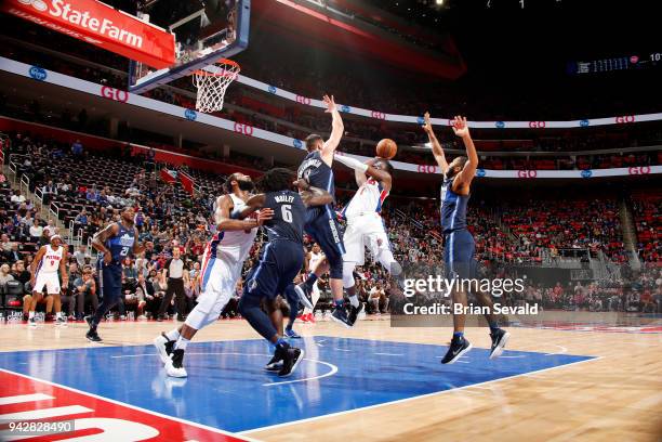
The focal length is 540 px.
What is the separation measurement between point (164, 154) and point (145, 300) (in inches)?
554

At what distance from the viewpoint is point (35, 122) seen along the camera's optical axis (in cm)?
2189

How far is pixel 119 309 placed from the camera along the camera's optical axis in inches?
506

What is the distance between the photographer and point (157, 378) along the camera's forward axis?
4.66m

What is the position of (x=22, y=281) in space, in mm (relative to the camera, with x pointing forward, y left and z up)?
(11820, 6804, -1323)

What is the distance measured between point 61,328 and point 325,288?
8.28 m

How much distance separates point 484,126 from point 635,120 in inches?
362

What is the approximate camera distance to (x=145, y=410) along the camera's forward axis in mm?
3410

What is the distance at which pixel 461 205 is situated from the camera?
18.6ft

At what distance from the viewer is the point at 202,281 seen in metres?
5.09

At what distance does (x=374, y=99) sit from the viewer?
1453 inches

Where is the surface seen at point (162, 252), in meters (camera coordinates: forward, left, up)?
(15.76, 4.94, -0.94)

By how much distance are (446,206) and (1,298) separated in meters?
10.3

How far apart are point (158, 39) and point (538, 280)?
1631 cm

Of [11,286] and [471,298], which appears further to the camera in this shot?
[471,298]

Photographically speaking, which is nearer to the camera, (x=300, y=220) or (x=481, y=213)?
(x=300, y=220)

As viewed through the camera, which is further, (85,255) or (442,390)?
(85,255)

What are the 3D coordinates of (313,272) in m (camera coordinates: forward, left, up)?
(7.14, 0.24, -0.68)

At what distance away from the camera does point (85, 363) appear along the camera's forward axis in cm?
546

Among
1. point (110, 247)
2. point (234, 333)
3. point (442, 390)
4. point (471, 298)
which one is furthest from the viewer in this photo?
point (471, 298)

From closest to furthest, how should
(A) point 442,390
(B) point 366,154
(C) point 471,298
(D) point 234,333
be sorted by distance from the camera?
(A) point 442,390 → (D) point 234,333 → (C) point 471,298 → (B) point 366,154

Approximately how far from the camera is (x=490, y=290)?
16.6 metres

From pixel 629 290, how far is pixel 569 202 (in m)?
18.7
